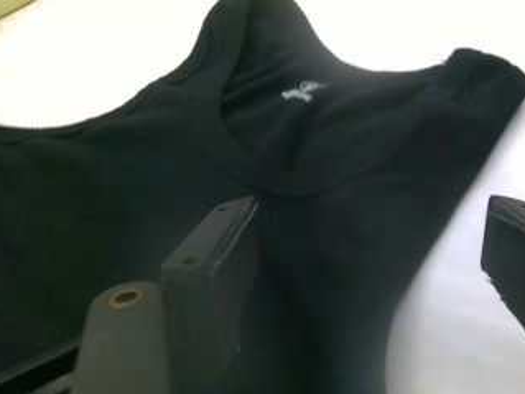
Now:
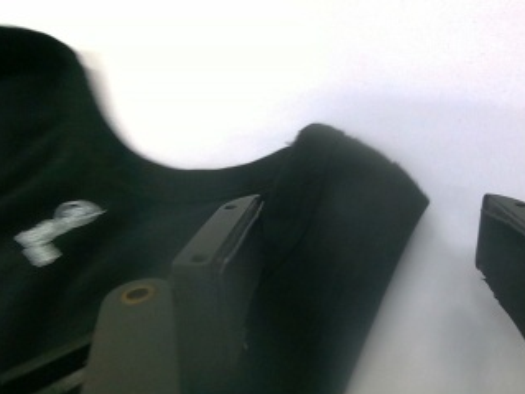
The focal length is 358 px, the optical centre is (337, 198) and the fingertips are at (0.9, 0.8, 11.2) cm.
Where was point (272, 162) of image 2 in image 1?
[428, 75]
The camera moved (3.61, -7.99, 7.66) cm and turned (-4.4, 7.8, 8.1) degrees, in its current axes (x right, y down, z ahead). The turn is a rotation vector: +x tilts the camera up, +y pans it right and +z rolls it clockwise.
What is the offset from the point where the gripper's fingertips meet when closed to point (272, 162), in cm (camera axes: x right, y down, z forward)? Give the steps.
Same point in image 1: (428, 75)
Lens distortion: small
Corrected for the turn = (428, 75) rotated by (4.4, -7.8, -8.1) degrees = (360, 38)
Shift in y = 38 − 162 = -124 px
Pixels from centre = 38 − 198 = -160 px
Depth = (focal length × move down − pixels from centre × move ahead) / shift = (358 × (-7.99) − (-160) × 7.66) / (-124) = (-2860.42 − (-1225.6)) / (-124) = -1634.82 / (-124) = 13.2 cm
Right of the camera = (x − centre x) × depth / focal length = (272 − 337) × 13.2 / 358 = -2.4 cm
Down from the camera = (y − centre y) × depth / focal length = (162 − 198) × 13.2 / 358 = -1.3 cm
From the fingertips = (right, down, depth) − fingertips = (-2.4, -1.3, 13.2) − (0.9, 0.8, 11.2) = (-3.3, -2.1, 2.0) cm
Would closing now pinch that exact spot? no
